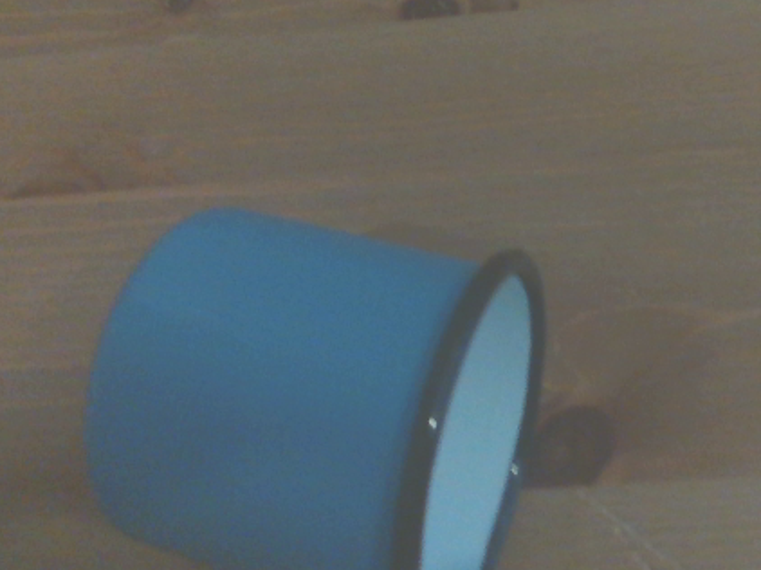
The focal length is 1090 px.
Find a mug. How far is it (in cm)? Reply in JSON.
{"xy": [276, 410], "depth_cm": 22.2}
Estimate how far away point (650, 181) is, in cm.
30.5
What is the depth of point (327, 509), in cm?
22.0
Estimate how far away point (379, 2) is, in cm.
33.0
